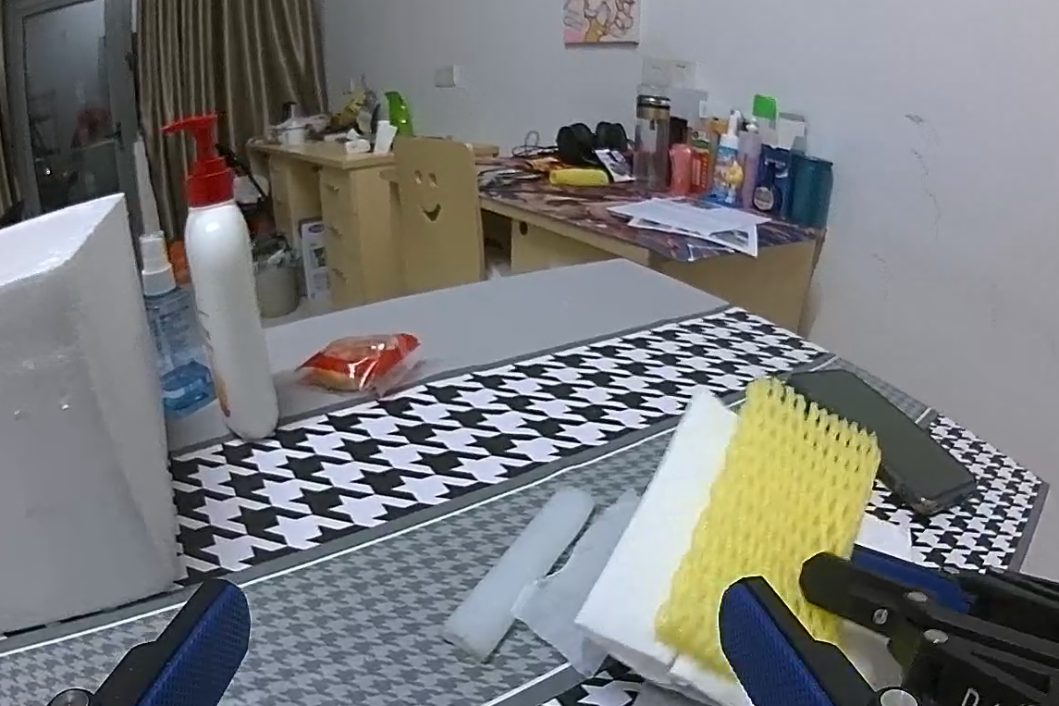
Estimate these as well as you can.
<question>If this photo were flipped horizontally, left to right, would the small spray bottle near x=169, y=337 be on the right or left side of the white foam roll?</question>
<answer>Right</answer>
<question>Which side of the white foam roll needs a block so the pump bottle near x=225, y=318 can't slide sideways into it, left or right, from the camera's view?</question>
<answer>Left</answer>
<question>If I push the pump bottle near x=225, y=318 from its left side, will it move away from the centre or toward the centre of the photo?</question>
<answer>Toward the centre</answer>
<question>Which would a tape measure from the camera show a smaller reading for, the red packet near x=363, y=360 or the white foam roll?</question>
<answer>The white foam roll</answer>
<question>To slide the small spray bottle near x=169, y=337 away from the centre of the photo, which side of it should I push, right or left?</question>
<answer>Right</answer>
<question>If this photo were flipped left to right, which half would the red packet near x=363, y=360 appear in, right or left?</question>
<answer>Right</answer>
